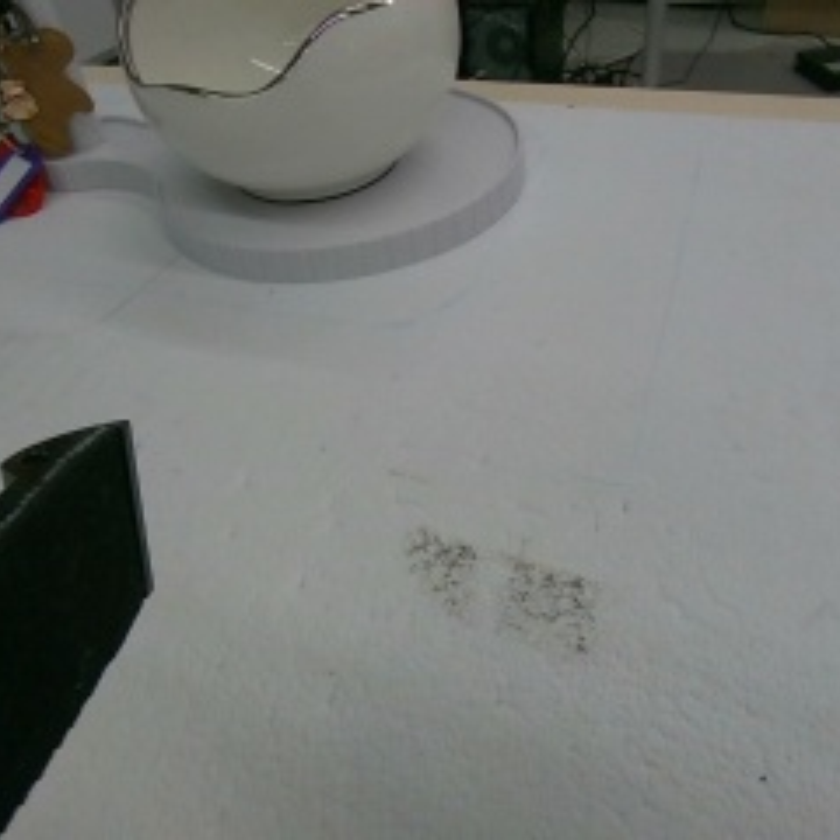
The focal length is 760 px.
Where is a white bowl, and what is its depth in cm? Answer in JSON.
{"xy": [292, 89], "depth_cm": 25.9}
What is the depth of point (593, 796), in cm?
15.2
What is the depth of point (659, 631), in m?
0.176
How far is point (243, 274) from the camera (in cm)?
30.3
